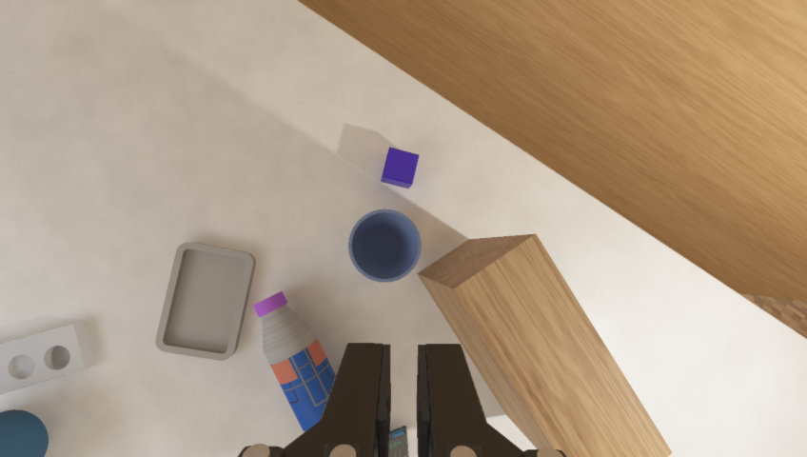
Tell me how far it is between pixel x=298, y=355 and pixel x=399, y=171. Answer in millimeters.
203 millimeters
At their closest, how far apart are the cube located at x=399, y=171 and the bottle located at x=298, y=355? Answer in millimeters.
152 millimeters
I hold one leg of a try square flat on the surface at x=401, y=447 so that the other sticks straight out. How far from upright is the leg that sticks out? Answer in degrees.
28°
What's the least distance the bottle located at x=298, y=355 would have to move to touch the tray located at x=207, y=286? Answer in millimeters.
15 millimeters
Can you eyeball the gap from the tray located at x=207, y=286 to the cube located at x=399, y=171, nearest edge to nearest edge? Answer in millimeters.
156 millimeters
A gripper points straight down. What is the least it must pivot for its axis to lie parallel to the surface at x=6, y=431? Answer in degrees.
10°
